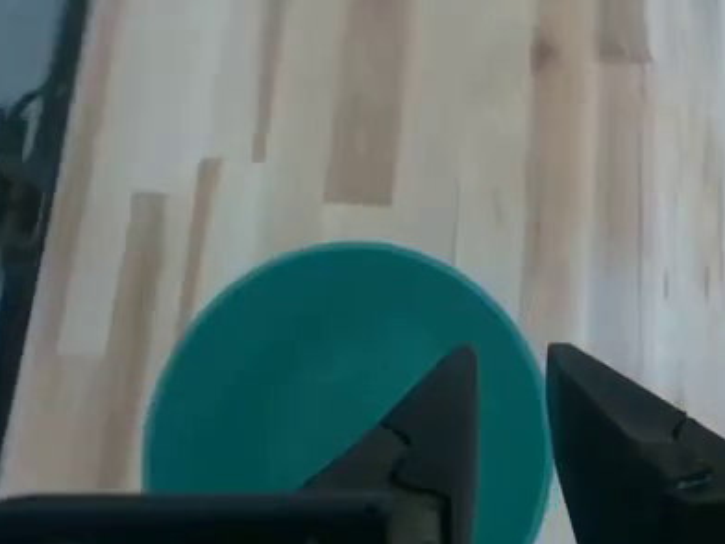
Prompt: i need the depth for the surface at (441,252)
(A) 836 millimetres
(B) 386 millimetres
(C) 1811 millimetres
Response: B

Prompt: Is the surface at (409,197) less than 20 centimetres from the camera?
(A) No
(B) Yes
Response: A

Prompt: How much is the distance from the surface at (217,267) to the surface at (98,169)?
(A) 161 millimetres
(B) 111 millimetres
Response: B

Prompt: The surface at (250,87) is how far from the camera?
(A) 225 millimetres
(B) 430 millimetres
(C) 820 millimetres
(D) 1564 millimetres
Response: B

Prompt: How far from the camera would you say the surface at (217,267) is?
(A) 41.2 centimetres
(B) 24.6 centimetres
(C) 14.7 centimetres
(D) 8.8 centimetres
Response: A

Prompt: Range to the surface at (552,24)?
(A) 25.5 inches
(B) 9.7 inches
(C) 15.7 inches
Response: C

